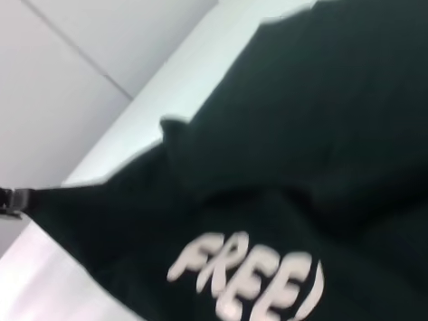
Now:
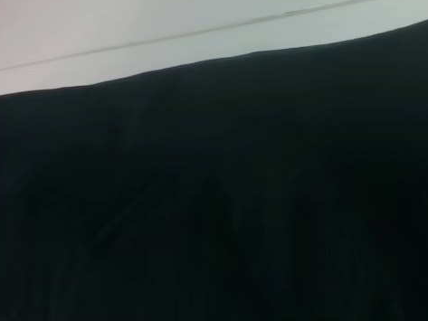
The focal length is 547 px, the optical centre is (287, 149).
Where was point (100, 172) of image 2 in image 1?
[350, 31]
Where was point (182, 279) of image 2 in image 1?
[409, 70]
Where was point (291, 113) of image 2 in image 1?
out of view
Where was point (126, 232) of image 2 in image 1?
[369, 56]
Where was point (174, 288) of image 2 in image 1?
[403, 75]
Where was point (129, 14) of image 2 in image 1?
out of view
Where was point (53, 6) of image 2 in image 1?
out of view
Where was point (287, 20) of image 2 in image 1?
out of view
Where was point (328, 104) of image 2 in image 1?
out of view
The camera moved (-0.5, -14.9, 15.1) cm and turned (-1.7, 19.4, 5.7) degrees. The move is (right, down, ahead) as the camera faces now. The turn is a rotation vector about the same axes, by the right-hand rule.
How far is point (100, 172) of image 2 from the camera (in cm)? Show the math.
In image 1: (350, 31)
Lens distortion: small
Corrected for the turn = (350, 31) rotated by (1.7, -19.4, -5.7) degrees = (149, 15)
Shift in y = 15 - 172 = -157 px
Pixels from centre = 15 - 149 = -134 px
Depth = (focal length * move down - pixels from centre * move ahead) / shift = (547 * (-14.9) - (-134) * 15.1) / (-157) = (-8150.3 - (-2023.4)) / (-157) = -6126.9 / (-157) = 39.0 cm
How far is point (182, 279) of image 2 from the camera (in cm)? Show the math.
In image 1: (409, 70)
Lens distortion: small
Corrected for the turn = (409, 70) rotated by (1.7, -19.4, -5.7) degrees = (213, 52)
Shift in y = 52 - 279 = -227 px
Pixels from centre = 52 - 149 = -97 px
Depth = (focal length * move down - pixels from centre * move ahead) / shift = (547 * (-14.9) - (-97) * 15.1) / (-227) = (-8150.3 - (-1464.7)) / (-227) = -6685.6 / (-227) = 29.5 cm
